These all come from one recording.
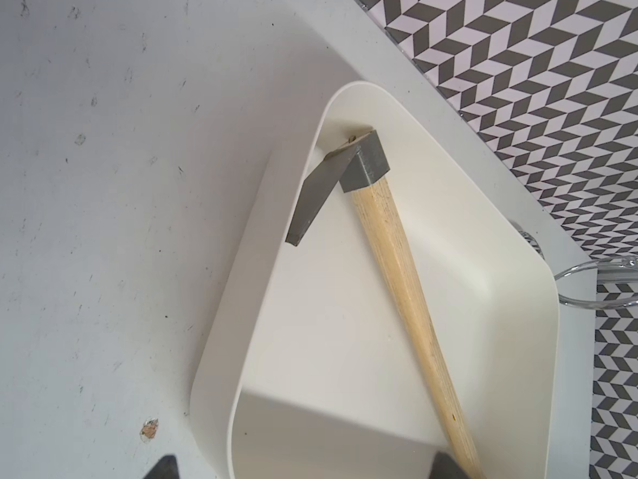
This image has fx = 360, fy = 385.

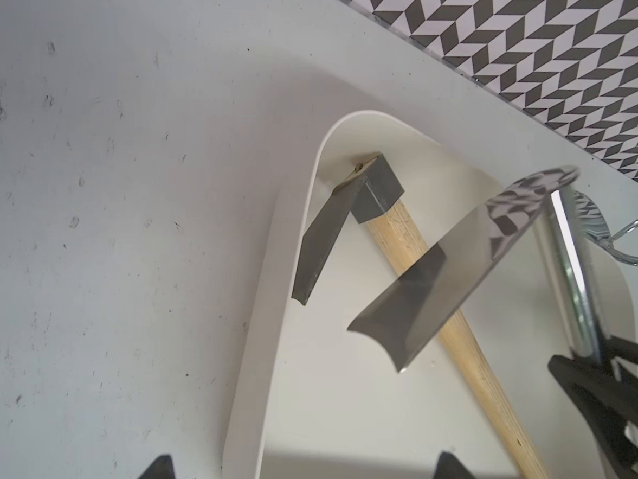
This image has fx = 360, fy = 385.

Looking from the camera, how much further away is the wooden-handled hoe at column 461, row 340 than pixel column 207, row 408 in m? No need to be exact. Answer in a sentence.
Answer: Relative to the camera, the wooden-handled hoe at column 461, row 340 is deeper than pixel column 207, row 408 by 0.09 m.
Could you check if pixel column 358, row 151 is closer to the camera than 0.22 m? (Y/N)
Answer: N.
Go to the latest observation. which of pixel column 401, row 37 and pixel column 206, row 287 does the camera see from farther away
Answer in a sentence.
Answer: Between pixel column 401, row 37 and pixel column 206, row 287, the object deeper in the scene is pixel column 401, row 37.
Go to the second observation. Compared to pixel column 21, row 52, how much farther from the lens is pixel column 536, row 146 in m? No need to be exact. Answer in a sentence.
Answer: The camera's distance to pixel column 536, row 146 is greater than its distance to pixel column 21, row 52 by 0.33 m.
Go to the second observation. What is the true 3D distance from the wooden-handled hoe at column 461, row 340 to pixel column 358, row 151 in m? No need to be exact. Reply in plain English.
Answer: Straight-line distance, the wooden-handled hoe at column 461, row 340 to pixel column 358, row 151: 0.17 m.
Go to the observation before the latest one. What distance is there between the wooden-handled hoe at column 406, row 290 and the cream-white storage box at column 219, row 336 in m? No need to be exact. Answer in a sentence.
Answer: Measured in 3D, the distance from the wooden-handled hoe at column 406, row 290 to the cream-white storage box at column 219, row 336 is 0.17 m.
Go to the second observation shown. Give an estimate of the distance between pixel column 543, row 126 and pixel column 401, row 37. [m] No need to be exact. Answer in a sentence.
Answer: The real-world distance between pixel column 543, row 126 and pixel column 401, row 37 is approximately 0.27 m.
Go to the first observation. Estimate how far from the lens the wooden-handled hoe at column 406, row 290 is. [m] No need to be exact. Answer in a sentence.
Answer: The distance from the camera to the wooden-handled hoe at column 406, row 290 comes out to 0.32 m.
